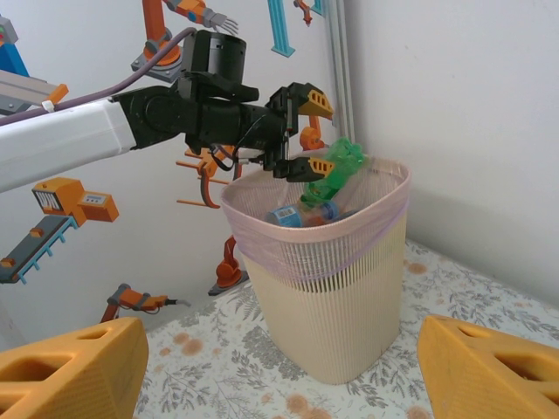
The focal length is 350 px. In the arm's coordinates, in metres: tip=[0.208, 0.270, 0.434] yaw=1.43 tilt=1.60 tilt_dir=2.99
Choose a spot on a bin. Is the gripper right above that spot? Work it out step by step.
Bin: pixel (327, 281)
Spot straight below the gripper: below the picture
Gap right in the picture ≈ 0.027 m
Gap up in the picture ≈ 0.281 m
Picture right, in the arm's axes = (cos(yaw), sin(yaw)) = (cos(1.43), sin(1.43)) = (0.140, 0.990)
Picture up, in the arm's axes = (-sin(yaw), cos(yaw)) = (-0.990, 0.140)
Move = gap right × picture right + gap up × picture up = 0.027 × (0.140, 0.990) + 0.281 × (-0.990, 0.140) = (-0.274, 0.066) m
New position = tip + move = (0.208, 0.270) + (-0.274, 0.066) = (-0.066, 0.336) m
Length of the move = √((-0.274)² + 0.066²) = 0.282 m
Lined up (within 0.02 m)? 0.282 ≥ 0.02, so no
